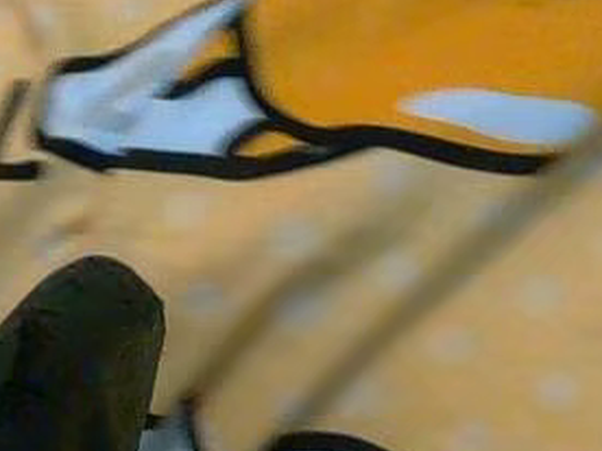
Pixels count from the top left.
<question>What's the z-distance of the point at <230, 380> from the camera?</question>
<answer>23.1 cm</answer>
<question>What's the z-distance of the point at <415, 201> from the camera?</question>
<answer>22.3 cm</answer>
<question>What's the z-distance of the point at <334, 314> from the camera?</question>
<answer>22.5 cm</answer>
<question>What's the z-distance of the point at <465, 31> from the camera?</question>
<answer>24.8 cm</answer>
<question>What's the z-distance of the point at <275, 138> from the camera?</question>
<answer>23.3 cm</answer>
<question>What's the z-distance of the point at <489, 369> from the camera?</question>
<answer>22.7 cm</answer>
